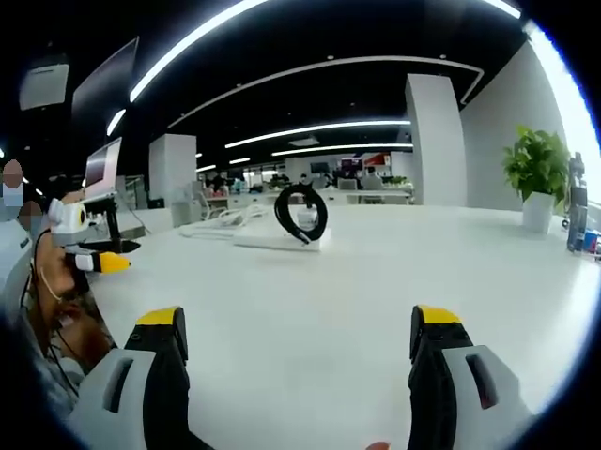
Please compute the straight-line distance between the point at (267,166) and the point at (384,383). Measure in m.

5.538 m

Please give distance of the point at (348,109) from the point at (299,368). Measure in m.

4.654 m

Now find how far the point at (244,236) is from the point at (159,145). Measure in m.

5.031 m

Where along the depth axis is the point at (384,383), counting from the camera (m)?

0.088 m

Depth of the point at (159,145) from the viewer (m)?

3.678 m

